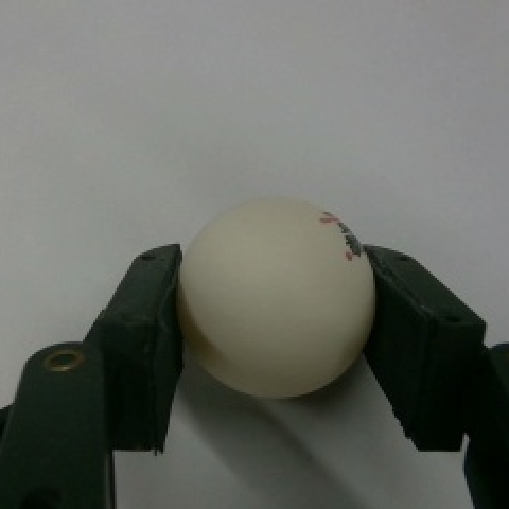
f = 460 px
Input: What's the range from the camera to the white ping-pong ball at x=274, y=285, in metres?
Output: Seen from the camera, the white ping-pong ball at x=274, y=285 lies at a depth of 0.069 m.
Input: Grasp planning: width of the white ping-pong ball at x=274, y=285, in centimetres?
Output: The white ping-pong ball at x=274, y=285 measures 3.3 cm across.
